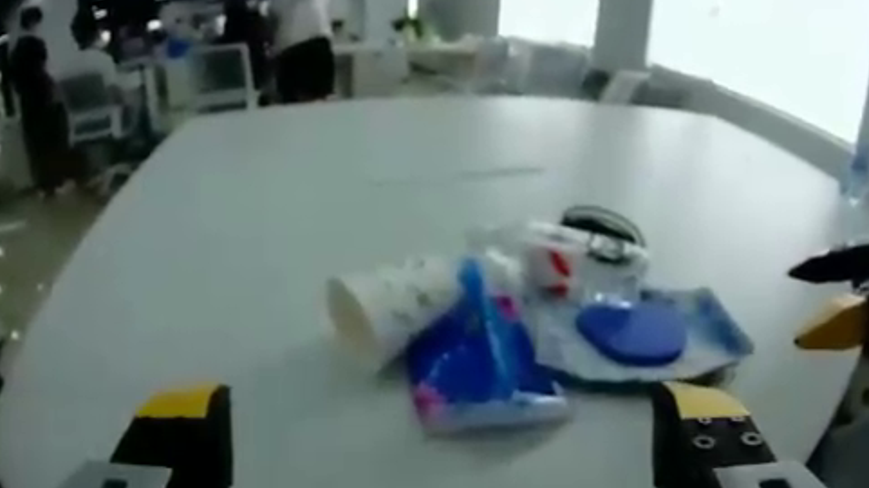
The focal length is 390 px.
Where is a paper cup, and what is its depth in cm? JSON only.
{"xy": [378, 308], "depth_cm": 23.6}
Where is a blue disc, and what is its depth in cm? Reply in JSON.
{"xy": [644, 335], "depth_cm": 28.3}
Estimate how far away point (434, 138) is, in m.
0.750
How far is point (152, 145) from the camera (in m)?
2.566
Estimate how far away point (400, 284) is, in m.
0.254
